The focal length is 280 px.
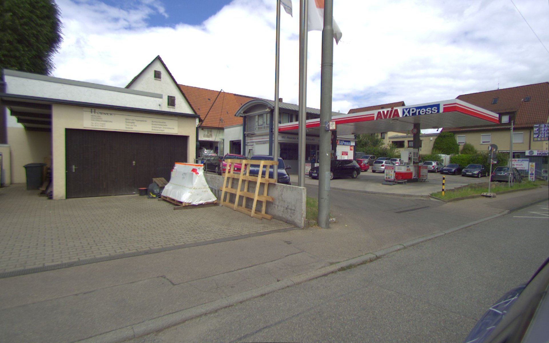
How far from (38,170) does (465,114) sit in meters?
21.4

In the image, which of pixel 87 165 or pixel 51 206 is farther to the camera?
pixel 87 165

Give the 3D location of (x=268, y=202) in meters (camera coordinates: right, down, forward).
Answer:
(-0.06, 0.92, 7.92)

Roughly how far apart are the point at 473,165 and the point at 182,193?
3760 centimetres

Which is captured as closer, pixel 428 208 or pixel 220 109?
pixel 428 208

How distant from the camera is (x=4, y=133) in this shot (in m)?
13.5

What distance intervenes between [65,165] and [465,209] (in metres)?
14.3

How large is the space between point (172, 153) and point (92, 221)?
630 centimetres

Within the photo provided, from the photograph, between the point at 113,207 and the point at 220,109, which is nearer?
the point at 113,207

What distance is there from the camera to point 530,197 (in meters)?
14.5

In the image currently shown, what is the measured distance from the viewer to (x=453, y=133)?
46.1 metres

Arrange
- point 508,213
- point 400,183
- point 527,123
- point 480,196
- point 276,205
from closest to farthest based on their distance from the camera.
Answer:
1. point 276,205
2. point 508,213
3. point 480,196
4. point 400,183
5. point 527,123

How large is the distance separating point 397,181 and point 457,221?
1007 cm

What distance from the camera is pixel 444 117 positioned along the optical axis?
17164 millimetres

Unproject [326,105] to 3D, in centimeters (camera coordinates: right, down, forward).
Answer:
(131, -141, 666)

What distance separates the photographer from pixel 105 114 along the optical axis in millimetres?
10825

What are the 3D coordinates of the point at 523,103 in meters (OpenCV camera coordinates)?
(37.33, -9.16, 41.93)

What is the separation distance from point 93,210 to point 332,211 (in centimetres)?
677

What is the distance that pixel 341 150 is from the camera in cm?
3167

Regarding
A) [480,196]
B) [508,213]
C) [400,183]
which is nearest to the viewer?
[508,213]

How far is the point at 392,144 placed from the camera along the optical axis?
167ft

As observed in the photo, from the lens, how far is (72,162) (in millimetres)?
10388

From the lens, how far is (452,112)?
605 inches
